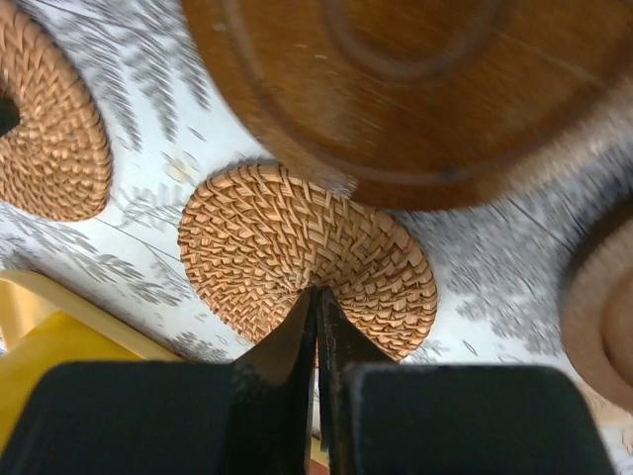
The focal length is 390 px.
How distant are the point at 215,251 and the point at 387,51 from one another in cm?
10.0

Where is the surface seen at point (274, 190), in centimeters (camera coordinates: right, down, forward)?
(-1.5, -1.7, 12.8)

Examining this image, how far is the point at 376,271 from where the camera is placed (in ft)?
0.433

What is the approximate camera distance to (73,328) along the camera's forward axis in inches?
8.68

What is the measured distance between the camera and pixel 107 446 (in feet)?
0.099

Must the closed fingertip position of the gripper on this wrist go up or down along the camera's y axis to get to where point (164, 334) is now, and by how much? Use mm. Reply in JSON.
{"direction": "down", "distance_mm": 37}

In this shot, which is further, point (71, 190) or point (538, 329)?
point (71, 190)

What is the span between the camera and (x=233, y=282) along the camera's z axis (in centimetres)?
16.3

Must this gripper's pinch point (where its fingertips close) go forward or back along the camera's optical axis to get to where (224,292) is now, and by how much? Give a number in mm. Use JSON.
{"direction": "forward", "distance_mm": 19}

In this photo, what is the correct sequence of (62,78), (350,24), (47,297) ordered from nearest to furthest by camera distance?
(350,24) → (62,78) → (47,297)

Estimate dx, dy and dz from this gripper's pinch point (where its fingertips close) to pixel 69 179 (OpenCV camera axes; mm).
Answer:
(-102, -44, 9)

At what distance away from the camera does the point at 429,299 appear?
0.439 feet

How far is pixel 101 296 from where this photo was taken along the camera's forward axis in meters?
0.227

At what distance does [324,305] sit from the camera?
11.6 centimetres

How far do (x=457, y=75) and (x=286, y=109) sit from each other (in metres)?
0.044

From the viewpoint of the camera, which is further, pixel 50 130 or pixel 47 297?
pixel 47 297

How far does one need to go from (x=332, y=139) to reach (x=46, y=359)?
200mm

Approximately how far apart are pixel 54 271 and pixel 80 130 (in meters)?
0.125

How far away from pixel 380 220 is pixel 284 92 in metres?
0.047

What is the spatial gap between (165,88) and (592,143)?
0.119 m

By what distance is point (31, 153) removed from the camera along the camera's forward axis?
155 millimetres

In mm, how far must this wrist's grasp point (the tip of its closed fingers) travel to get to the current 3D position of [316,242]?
24

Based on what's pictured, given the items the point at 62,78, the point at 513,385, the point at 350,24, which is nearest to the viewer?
the point at 513,385

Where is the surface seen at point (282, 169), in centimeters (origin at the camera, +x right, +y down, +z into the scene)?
(-1.2, -2.3, 12.2)

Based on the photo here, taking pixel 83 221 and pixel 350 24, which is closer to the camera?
pixel 350 24

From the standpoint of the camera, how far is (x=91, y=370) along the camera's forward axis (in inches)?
1.33

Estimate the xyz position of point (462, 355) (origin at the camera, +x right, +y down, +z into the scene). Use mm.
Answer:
(57, 46, 155)
